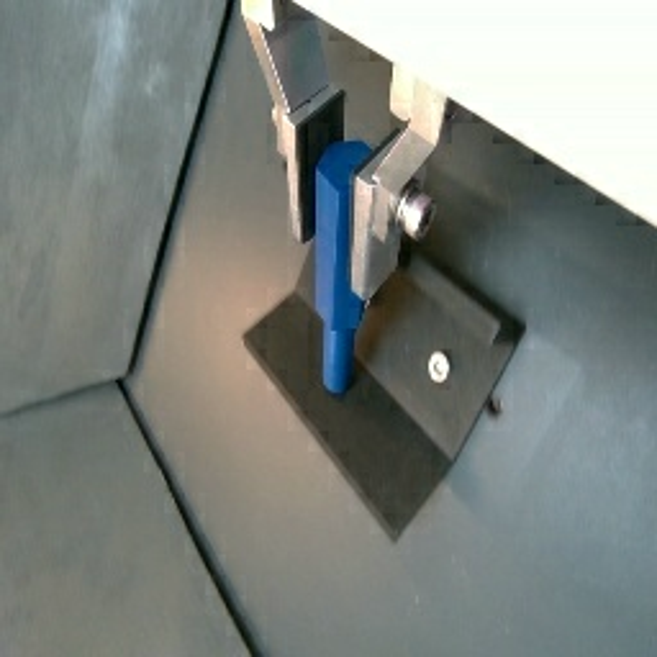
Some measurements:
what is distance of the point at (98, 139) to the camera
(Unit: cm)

Its depth is about 31.9 centimetres.

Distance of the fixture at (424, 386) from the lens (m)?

Roughly 0.199 metres from the viewpoint.

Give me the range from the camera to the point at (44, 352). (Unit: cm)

Roughly 37.0 centimetres from the viewpoint.

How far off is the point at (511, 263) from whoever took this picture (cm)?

It's roughly 18.2 centimetres from the lens.

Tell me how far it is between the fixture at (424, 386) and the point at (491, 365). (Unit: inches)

1.3 inches

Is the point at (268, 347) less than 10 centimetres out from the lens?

Nope.

